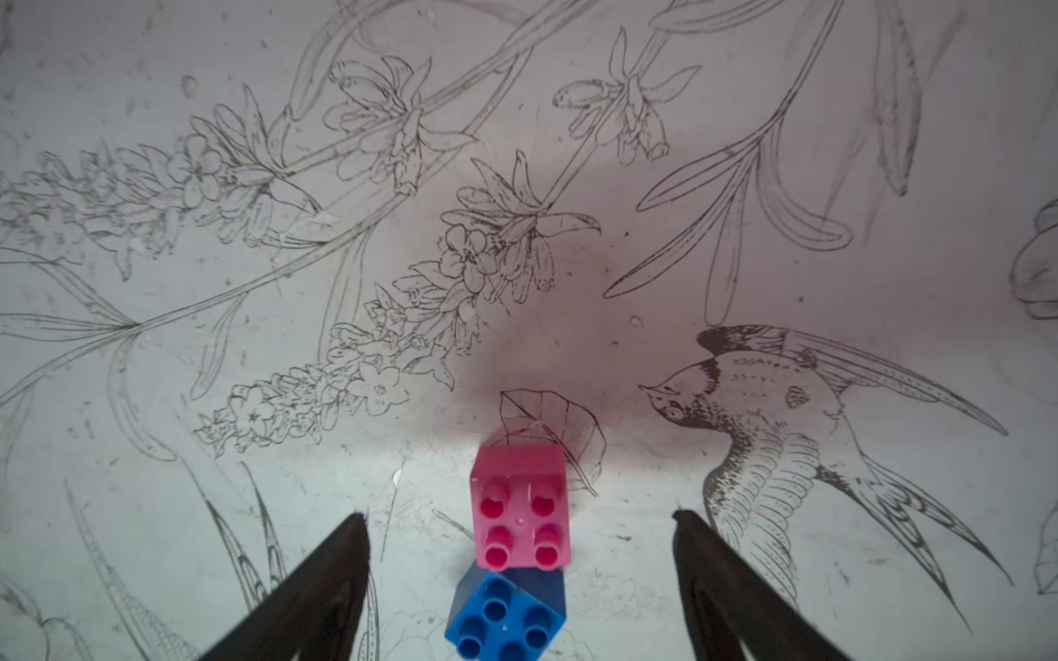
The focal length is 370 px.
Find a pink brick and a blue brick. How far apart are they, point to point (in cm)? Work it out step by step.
Pink brick: pixel (519, 501), depth ≈ 12.2 cm
Blue brick: pixel (508, 609), depth ≈ 12.6 cm
Difference in the image plane ≈ 3.6 cm
Depth difference = 12.6 − 12.2 = 0.4 cm
Total distance = √(difference in the image plane² + depth difference²) = √(3.6² + 0.4²) = 3.6 cm
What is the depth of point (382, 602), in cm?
15.2
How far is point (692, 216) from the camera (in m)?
0.126
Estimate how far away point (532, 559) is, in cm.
12.4
